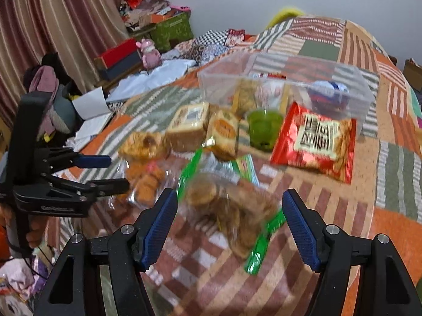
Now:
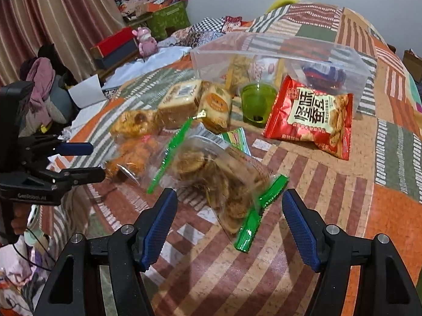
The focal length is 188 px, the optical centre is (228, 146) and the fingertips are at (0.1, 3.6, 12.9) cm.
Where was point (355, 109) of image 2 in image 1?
[358, 132]
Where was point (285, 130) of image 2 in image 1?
[290, 156]
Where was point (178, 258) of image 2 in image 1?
[193, 280]
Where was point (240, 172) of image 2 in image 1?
[249, 203]
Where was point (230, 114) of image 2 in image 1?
[237, 139]
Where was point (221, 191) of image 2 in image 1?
[233, 220]
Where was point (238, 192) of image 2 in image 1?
[248, 221]
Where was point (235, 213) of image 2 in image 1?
[246, 241]
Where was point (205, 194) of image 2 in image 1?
[216, 221]
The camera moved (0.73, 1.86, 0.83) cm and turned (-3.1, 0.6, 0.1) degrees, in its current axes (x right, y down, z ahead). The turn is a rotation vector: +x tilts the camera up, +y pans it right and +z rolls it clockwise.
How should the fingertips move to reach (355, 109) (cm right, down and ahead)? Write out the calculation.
Match in image 1: (358, 132)
Lens distortion: too large to triangulate
Depth: about 20.9 cm
Right of the camera: about 17.1 cm
Down from the camera: about -5.0 cm
Offset = (right, down, depth) - fingertips = (17.1, -5.0, 20.9) - (0.1, 3.6, 12.9) = (17.0, -8.6, 8.0) cm
Between the fingers? no
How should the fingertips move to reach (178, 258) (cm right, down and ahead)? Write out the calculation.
Match in image 1: (193, 280)
Lens distortion: noticeable, but triangulation still works here
Corrected for the turn = (193, 280) rotated by (3.1, -0.6, -0.1) degrees = (192, 266)
Shift in x = 192 - 178 = 14 px
Pixels from centre = 192 - 228 = -36 px
Depth = (focal length * move right - pixels from centre * move ahead) / shift = (188 * 0.73 - (-36) * 0.83) / 14 = (137.24 - (-29.88)) / 14 = 167.12 / 14 = 11.9 cm
Right of the camera: about -3.7 cm
Down from the camera: about 8.4 cm
Offset = (right, down, depth) - fingertips = (-3.7, 8.4, 11.9) - (0.1, 3.6, 12.9) = (-3.8, 4.8, -1.0) cm
Between the fingers? no
